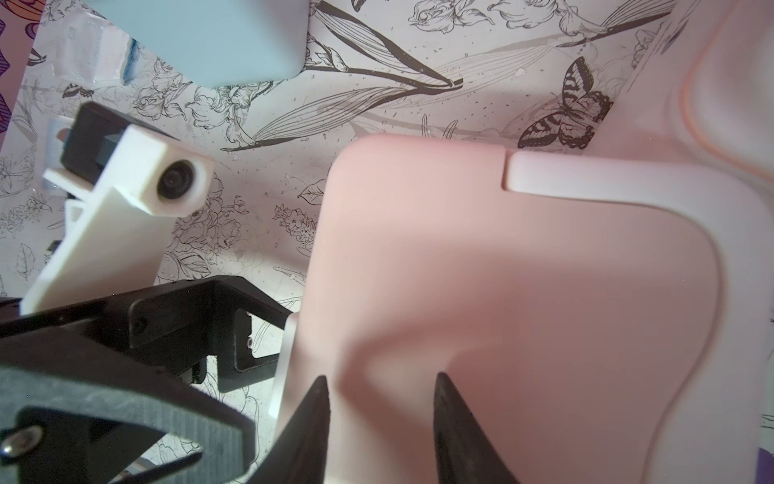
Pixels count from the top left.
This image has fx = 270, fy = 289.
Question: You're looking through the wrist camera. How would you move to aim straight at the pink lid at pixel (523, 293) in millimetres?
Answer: 50 right and 29 up

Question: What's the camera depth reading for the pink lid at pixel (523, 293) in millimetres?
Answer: 95

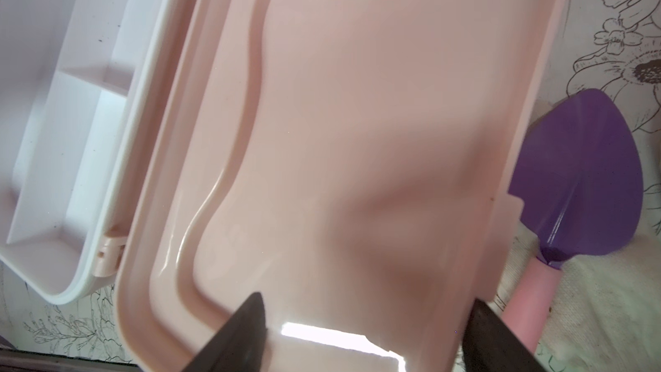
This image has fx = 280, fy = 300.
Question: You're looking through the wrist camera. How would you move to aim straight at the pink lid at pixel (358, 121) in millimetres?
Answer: 2 left and 45 up

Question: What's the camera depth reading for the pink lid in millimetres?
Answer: 118

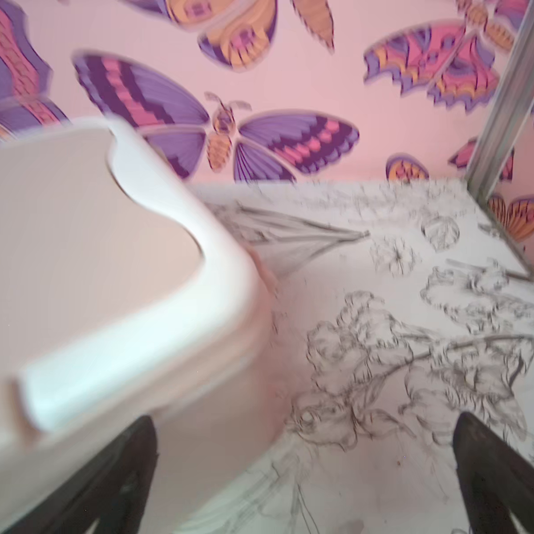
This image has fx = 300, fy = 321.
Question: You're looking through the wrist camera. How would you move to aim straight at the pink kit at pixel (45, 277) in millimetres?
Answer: 95 left and 34 up

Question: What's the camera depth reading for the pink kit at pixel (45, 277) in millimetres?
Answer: 110

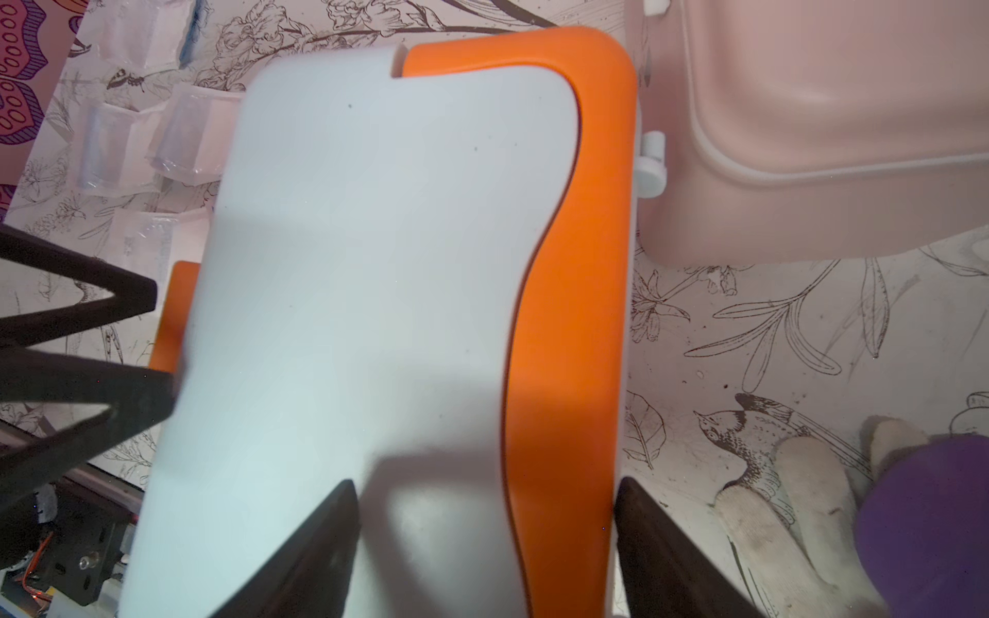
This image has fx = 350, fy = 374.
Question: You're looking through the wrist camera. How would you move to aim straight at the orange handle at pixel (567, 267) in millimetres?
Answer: 21 right and 54 up

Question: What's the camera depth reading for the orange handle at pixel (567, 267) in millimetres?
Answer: 95

